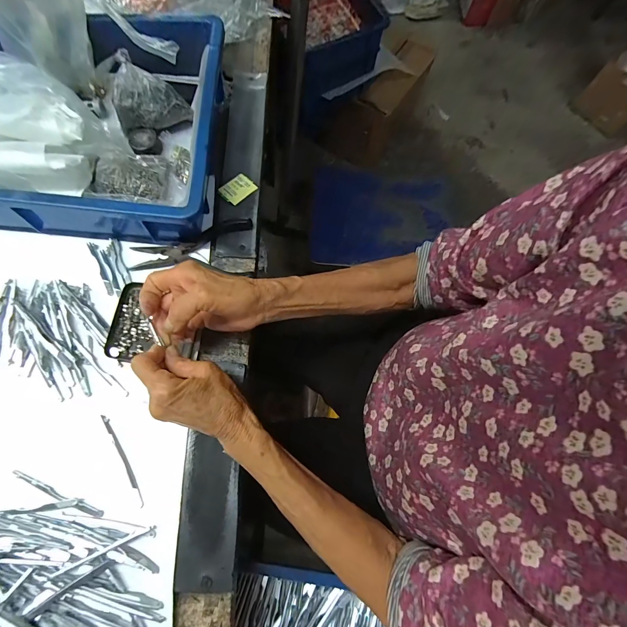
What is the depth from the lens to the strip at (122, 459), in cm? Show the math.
Opposite edges: (104, 415), (143, 504)
Physical span across the line of sight ≈ 10.2 cm
Span in the image = √((143 - 104)² + (504 - 415)²) = 97 px
Focal length ≈ 310 px
Distance = focal length × physical span / span in the image = 310 × 10.2 / 97 = 32.6 cm
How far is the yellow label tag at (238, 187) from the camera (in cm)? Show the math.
Opposite edges: (225, 200), (252, 180)
Physical span across the line of sight ≈ 4.6 cm
Span in the image = √((252 - 225)² + (200 - 180)²) = 34 px
Distance = focal length × physical span / span in the image = 310 × 4.6 / 34 = 41.9 cm
